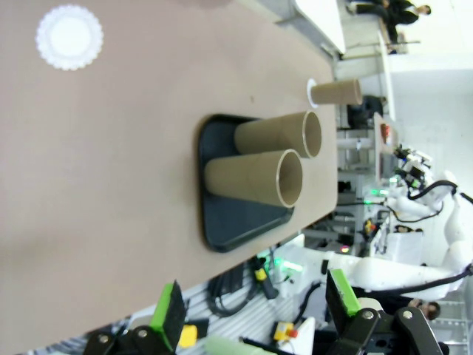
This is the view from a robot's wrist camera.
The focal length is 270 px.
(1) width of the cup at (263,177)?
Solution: approximately 7.2 centimetres
